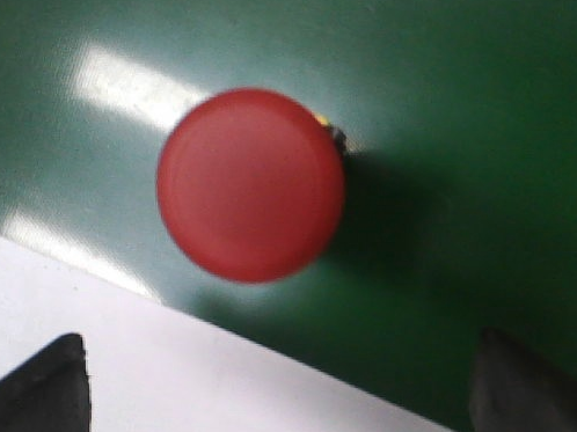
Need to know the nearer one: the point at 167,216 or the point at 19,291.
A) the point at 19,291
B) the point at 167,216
B
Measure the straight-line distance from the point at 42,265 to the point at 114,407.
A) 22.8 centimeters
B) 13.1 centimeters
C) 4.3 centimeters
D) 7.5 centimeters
D
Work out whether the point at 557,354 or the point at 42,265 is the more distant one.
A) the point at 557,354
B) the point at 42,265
B
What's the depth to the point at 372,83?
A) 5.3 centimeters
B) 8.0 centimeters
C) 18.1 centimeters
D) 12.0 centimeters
C
